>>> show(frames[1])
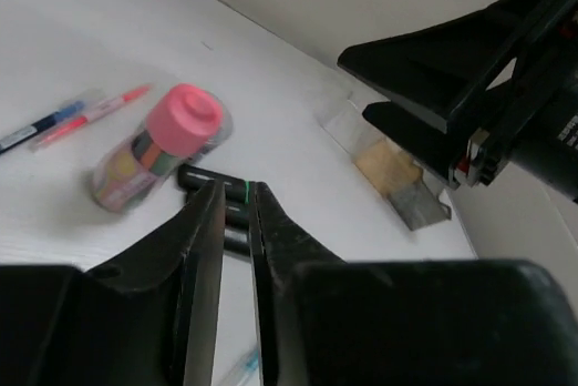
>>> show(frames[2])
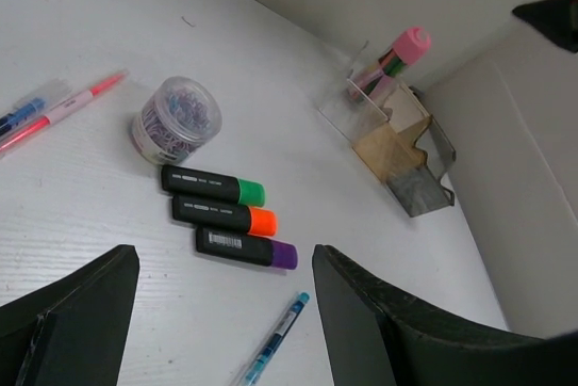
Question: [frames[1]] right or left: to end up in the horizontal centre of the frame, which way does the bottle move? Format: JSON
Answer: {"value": "right"}

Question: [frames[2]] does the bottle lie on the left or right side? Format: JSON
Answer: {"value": "right"}

